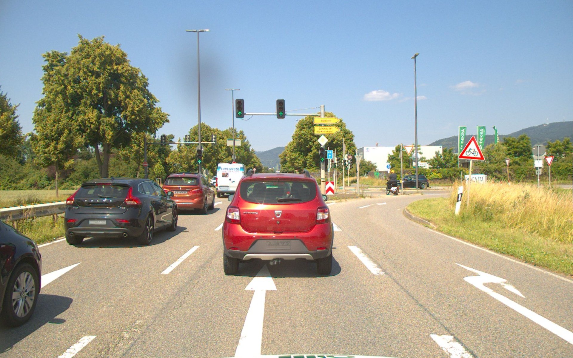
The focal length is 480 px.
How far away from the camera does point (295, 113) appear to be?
123ft

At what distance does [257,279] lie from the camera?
724 centimetres

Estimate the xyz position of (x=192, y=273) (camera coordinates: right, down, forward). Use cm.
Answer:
(-156, 145, 755)

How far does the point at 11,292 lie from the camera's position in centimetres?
462

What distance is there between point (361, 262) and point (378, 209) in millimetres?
13838

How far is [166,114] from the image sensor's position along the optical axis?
57012 millimetres

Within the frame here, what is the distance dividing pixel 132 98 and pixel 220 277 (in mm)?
50634

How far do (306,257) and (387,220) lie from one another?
1016cm

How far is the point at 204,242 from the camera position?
11.0m

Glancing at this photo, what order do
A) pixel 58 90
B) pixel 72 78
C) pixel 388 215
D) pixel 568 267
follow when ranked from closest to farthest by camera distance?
pixel 568 267 < pixel 388 215 < pixel 58 90 < pixel 72 78

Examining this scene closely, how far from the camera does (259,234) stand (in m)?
7.03

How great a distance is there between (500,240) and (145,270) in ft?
25.6

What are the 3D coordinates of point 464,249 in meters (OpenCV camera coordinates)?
(3.64, 1.47, 10.11)

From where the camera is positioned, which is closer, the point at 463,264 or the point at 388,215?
the point at 463,264

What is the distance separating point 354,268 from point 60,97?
5072 centimetres

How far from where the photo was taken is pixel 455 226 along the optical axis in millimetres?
14047

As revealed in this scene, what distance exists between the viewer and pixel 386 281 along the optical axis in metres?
7.02

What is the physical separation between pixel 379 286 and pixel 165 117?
53425 mm

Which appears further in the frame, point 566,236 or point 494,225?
point 494,225

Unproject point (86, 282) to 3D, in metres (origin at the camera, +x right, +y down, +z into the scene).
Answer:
(-2.93, 1.45, 6.91)

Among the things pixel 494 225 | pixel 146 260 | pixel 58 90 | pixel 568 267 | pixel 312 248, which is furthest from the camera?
pixel 58 90

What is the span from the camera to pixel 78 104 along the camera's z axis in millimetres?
52693

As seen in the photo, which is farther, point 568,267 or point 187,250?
point 187,250
